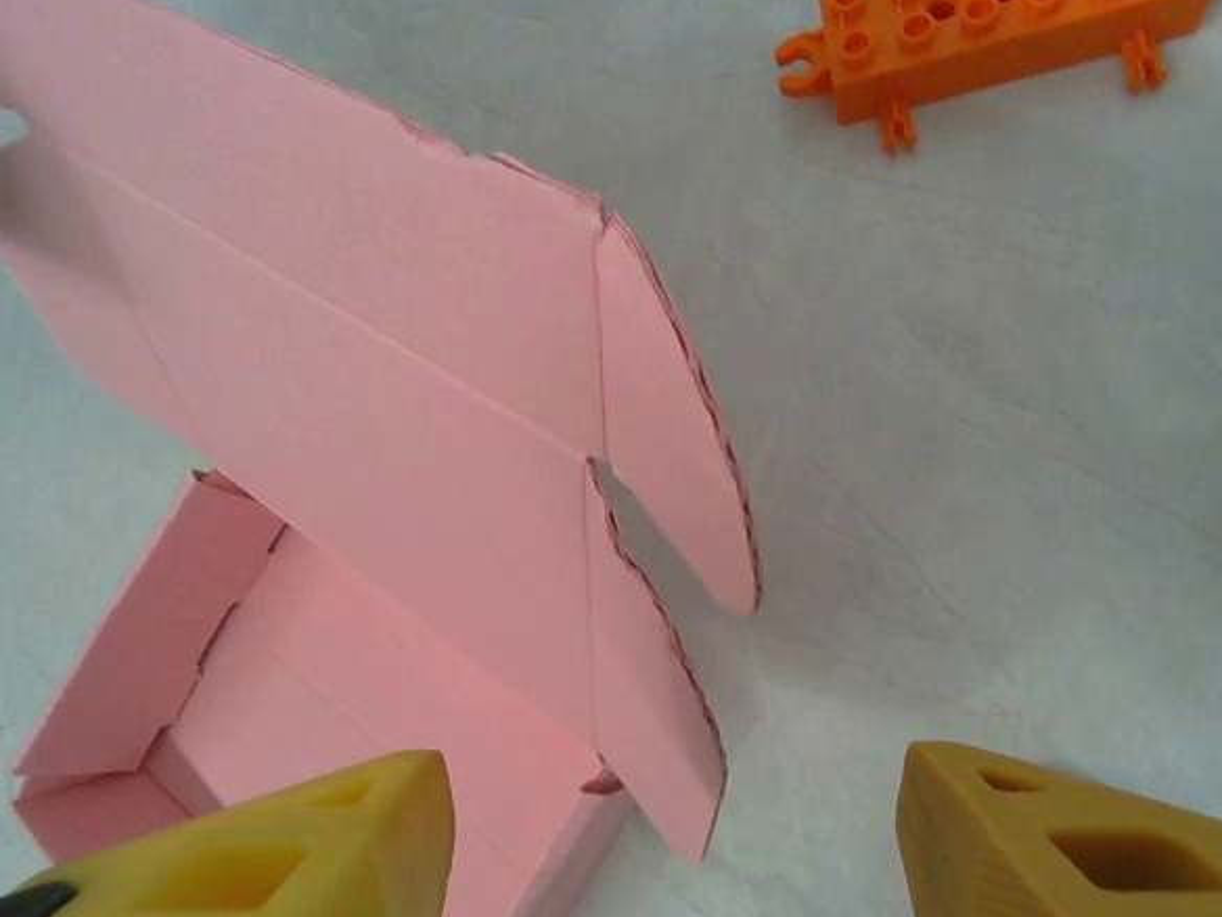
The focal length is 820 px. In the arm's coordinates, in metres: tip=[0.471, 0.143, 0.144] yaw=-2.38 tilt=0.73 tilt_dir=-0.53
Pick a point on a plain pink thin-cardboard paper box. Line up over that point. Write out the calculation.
Plain pink thin-cardboard paper box: pixel (406, 336)
Where the gripper would land: (790, 732)
Error right in the picture ~ -0.041 m
Error up in the picture ~ 0.063 m
Picture right, in the arm's axes = (cos(yaw), sin(yaw)) = (cos(-2.38), sin(-2.38)) = (-0.724, -0.690)
Picture up, in the arm's axes = (-sin(yaw), cos(yaw)) = (0.690, -0.724)
Move = error right * picture right + error up * picture up = -0.041 * (-0.724, -0.690) + 0.063 * (0.690, -0.724) = (0.073, -0.017) m
Target = tip + move = (0.471, 0.143) + (0.073, -0.017) = (0.544, 0.126) m
Distance to move = sqrt(0.073**2 + (-0.017)**2) = 0.075 m
Lined up to begin with (within 0.02 m)? 0.075 >= 0.02, so no
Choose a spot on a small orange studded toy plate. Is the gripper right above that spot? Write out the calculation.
Small orange studded toy plate: pixel (900, 42)
Where the gripper would land: (790, 732)
Error right in the picture ~ 0.041 m
Error up in the picture ~ 0.182 m
Picture right, in the arm's axes = (cos(yaw), sin(yaw)) = (cos(-2.38), sin(-2.38)) = (-0.724, -0.690)
Picture up, in the arm's axes = (-sin(yaw), cos(yaw)) = (0.690, -0.724)
Move = error right * picture right + error up * picture up = 0.041 * (-0.724, -0.690) + 0.182 * (0.690, -0.724) = (0.096, -0.160) m
Target = tip + move = (0.471, 0.143) + (0.096, -0.160) = (0.567, -0.017) m
Distance to move = sqrt(0.096**2 + (-0.160)**2) = 0.187 m
Lined up (within 0.02 m)? 0.187 >= 0.02, so no
